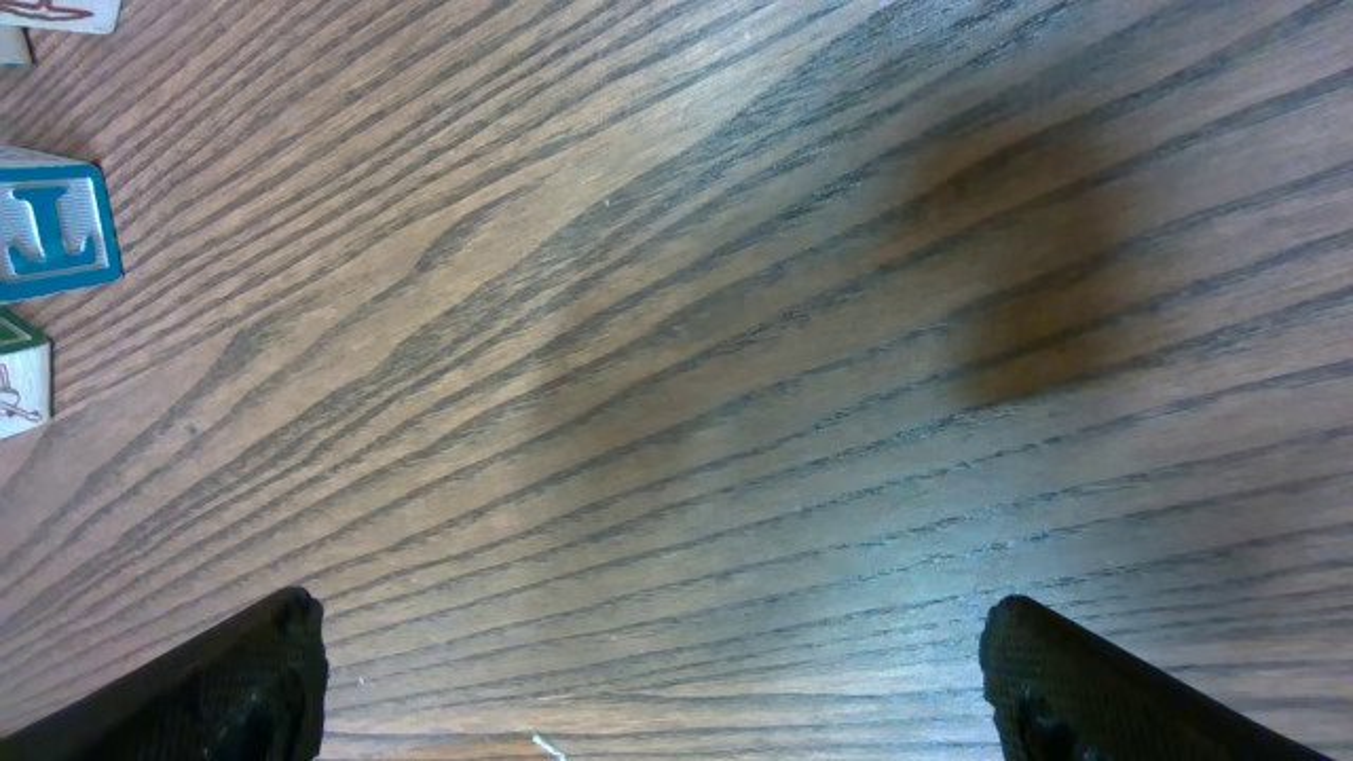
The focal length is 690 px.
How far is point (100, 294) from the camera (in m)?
0.187
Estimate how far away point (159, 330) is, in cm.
18.4
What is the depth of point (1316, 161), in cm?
9.2
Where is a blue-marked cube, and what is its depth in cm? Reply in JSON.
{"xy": [58, 239], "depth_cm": 16.1}
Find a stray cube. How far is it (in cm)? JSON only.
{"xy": [34, 347], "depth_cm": 19.3}
